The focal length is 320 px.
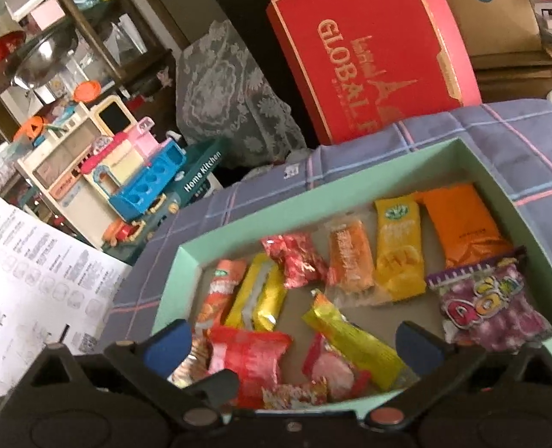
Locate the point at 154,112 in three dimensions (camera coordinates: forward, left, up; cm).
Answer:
(115.3, 48.7, 44.9)

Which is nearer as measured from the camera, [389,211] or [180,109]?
[389,211]

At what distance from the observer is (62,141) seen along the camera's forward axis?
792 mm

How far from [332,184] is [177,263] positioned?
0.731 ft

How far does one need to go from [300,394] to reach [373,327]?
0.087 meters

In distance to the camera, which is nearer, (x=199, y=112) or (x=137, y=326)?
(x=137, y=326)

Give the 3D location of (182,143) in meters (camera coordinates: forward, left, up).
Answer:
(1.199, 0.372, 0.324)

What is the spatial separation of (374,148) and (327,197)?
159 mm

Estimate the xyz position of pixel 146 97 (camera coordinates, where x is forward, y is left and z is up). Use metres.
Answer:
(1.271, 0.587, 0.579)

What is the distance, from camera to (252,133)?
103.8 cm

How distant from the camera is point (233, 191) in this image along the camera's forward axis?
58.2 cm

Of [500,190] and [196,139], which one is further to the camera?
[196,139]

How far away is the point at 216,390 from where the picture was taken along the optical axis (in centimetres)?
15.9

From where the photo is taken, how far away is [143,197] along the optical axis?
34.63 inches

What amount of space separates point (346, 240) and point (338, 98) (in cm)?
37.7

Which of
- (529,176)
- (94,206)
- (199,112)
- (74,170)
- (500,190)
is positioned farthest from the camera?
(199,112)

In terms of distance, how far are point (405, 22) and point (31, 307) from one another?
91.2 centimetres

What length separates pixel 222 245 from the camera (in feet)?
1.362

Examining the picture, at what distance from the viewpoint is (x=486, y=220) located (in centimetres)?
24.4

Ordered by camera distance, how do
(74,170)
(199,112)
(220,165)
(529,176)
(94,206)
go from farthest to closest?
1. (220,165)
2. (199,112)
3. (94,206)
4. (74,170)
5. (529,176)

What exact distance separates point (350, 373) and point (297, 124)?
0.817 metres

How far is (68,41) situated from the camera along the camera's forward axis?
0.889 metres

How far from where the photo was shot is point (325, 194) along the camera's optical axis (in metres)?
0.356
